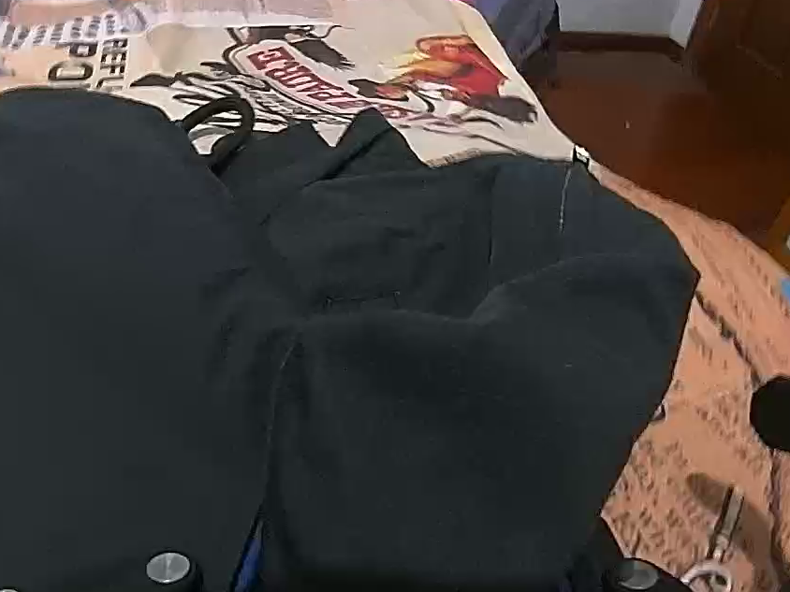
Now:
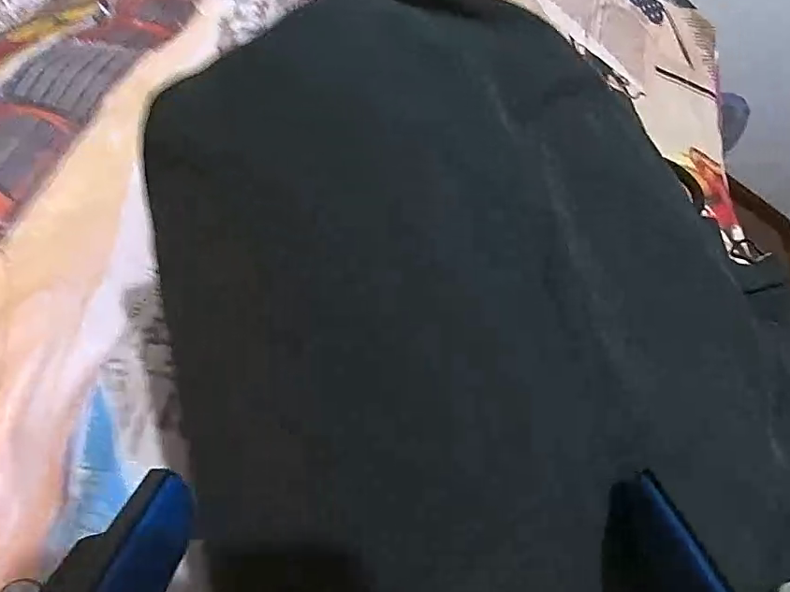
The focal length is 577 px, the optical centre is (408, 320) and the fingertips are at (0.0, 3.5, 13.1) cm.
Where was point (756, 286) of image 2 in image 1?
[326, 174]
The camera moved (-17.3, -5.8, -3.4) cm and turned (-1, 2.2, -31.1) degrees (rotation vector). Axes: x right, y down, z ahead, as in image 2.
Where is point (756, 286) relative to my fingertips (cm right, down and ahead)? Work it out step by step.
In image 1: (326, 174)
Lens distortion: too large to triangulate
Depth by eye ≈ 26.9 cm
Right of the camera ≈ 18.7 cm
Down from the camera ≈ -1.8 cm
Offset = (right, down, depth) - fingertips = (18.7, -1.8, 26.9) - (0.0, 3.5, 13.1) = (18.7, -5.3, 13.8) cm
Is that point where the fingertips would close? no
